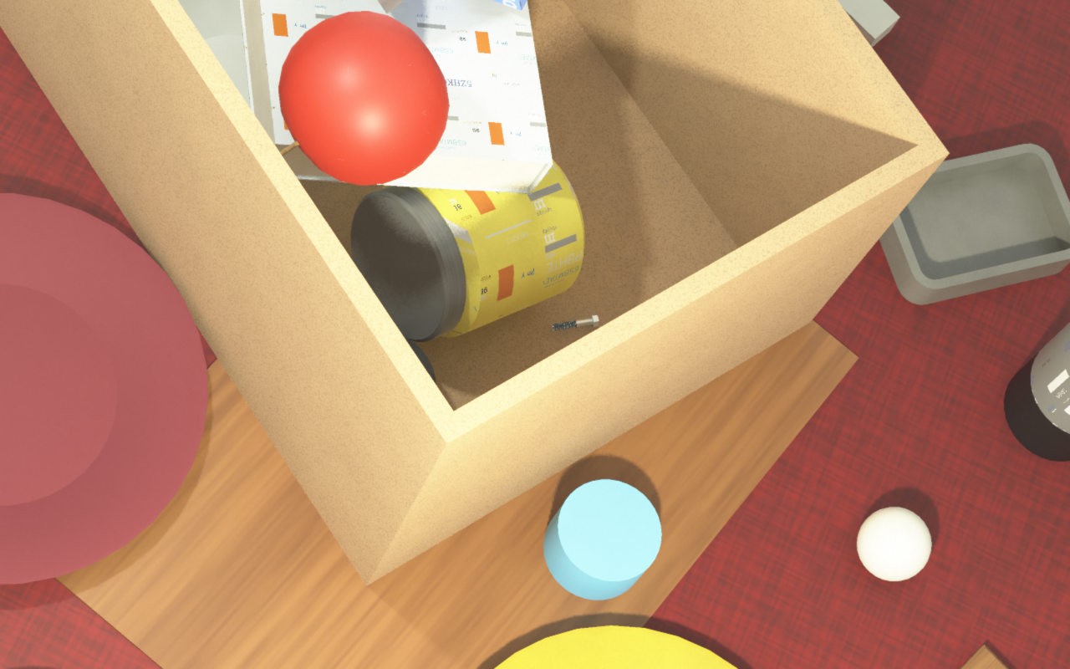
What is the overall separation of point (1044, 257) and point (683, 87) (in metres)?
0.234

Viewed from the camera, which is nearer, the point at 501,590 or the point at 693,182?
the point at 501,590

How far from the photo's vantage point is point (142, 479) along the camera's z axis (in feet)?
4.591

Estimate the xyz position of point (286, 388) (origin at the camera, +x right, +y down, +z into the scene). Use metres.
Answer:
(-0.125, 0.027, 1.374)

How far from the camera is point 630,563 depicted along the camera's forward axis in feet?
4.653

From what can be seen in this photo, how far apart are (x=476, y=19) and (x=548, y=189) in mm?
95

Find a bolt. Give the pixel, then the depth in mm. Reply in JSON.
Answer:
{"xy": [578, 323], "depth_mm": 1492}

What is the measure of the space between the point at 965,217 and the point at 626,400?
0.290m

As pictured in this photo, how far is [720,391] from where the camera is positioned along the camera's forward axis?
1505 millimetres

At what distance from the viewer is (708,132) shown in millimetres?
1503

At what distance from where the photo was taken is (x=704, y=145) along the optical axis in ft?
4.968

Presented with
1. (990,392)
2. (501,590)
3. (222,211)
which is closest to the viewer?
(222,211)

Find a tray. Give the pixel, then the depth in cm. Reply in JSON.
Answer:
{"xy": [980, 226], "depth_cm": 157.9}

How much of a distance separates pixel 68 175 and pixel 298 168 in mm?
169

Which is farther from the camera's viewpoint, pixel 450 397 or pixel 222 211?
pixel 450 397

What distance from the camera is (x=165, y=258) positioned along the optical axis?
144.1 centimetres

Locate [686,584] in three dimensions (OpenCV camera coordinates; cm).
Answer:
(8.1, 13.3, 146.0)

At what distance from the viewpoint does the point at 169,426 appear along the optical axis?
1.413 metres

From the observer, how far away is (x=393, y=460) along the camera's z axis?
129.1 centimetres
